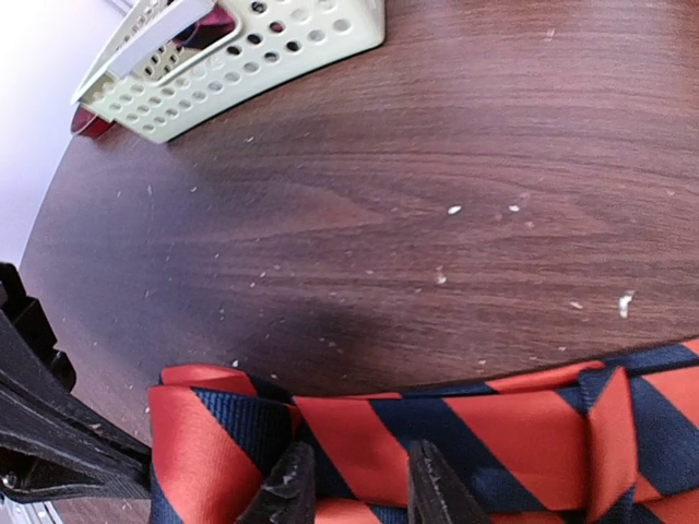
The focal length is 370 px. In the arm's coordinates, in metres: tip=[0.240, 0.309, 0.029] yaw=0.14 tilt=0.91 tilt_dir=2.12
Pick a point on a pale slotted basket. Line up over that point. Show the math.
Pale slotted basket: pixel (158, 87)
Spot straight below the gripper: (377, 454)
Error right in the image ≈ -0.120 m
Error up in the image ≈ 0.191 m
Image right, in the arm's axes = (cos(yaw), sin(yaw)) = (cos(0.14), sin(0.14)) = (0.990, 0.140)
Image up, in the arm's axes = (-sin(yaw), cos(yaw)) = (-0.140, 0.990)
Move = error right * image right + error up * image up = -0.120 * (0.990, 0.140) + 0.191 * (-0.140, 0.990) = (-0.146, 0.172) m
Target = tip + move = (0.240, 0.309) + (-0.146, 0.172) = (0.094, 0.481) m
Length of the move = sqrt((-0.146)^2 + 0.172^2) = 0.226 m
Lined up already (within 0.02 m)? 0.226 >= 0.02, so no
